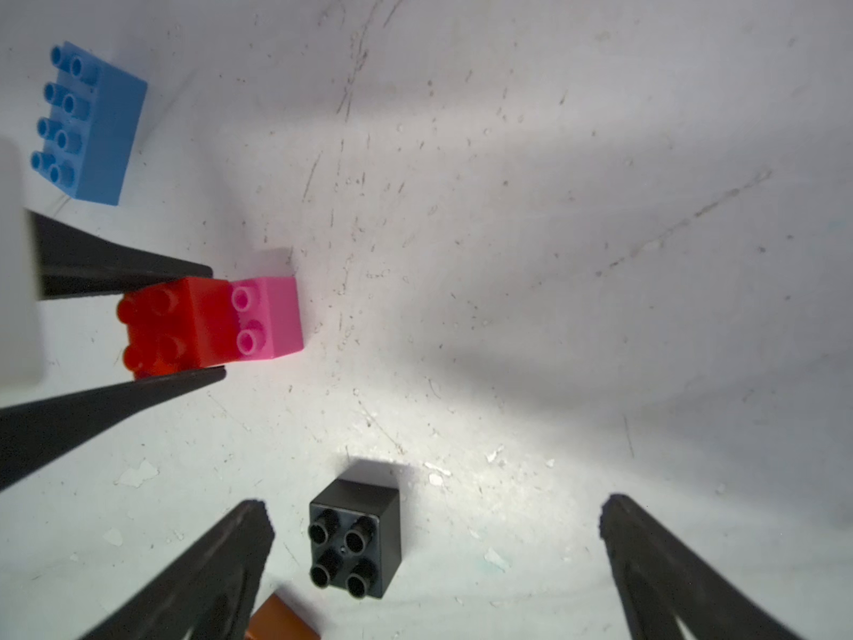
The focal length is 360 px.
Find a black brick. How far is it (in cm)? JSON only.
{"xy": [356, 533], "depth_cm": 13.3}
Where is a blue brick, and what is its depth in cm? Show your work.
Pixel: (88, 122)
Edges: (67, 195), (101, 60)
Apparent span = √((101 − 67)² + (195 − 60)²) = 139 px
Real span ≈ 6.3 cm
Depth = focal length × real span / apparent span = 360 × 6.3 / 139 = 16.3 cm
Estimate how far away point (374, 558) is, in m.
0.137
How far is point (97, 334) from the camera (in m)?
0.209
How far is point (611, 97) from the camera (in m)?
0.118
